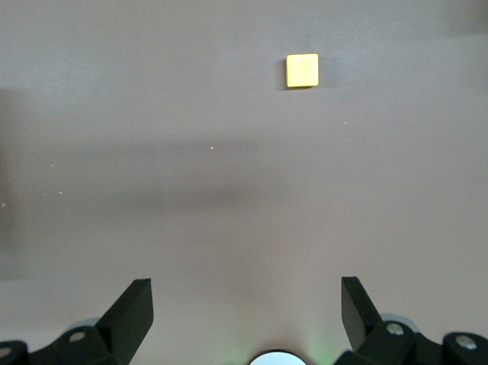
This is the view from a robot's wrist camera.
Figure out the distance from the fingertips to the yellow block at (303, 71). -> approximately 42.3 cm
